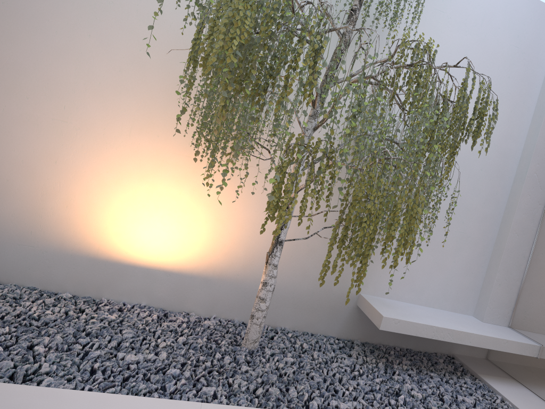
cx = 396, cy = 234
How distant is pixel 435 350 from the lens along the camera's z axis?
420cm

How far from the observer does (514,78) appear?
412 cm

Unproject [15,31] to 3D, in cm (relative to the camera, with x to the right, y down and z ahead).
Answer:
(-249, -131, 288)

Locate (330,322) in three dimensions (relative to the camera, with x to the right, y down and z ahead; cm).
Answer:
(-57, 75, 383)

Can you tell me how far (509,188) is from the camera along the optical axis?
425 cm

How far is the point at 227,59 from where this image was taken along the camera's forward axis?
5.99 feet

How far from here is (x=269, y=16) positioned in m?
1.95

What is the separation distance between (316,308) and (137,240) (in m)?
1.45

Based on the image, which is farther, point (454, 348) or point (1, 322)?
point (454, 348)

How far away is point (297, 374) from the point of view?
288cm

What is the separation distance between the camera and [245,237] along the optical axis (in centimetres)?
351

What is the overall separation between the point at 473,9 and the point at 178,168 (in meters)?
2.76

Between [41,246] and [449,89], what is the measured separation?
329cm

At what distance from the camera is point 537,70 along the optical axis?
13.8 ft

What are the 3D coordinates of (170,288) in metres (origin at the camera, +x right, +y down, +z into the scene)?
(-1.72, 0.40, 3.38)

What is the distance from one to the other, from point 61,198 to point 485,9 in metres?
3.62

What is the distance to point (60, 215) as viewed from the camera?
309 cm

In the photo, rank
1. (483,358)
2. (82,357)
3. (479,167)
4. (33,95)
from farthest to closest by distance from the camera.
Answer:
(483,358)
(479,167)
(33,95)
(82,357)

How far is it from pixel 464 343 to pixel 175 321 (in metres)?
2.15

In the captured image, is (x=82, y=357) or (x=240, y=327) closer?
(x=82, y=357)

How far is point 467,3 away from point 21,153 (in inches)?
139

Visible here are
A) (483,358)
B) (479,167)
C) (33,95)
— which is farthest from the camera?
(483,358)

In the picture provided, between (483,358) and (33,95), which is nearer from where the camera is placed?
(33,95)
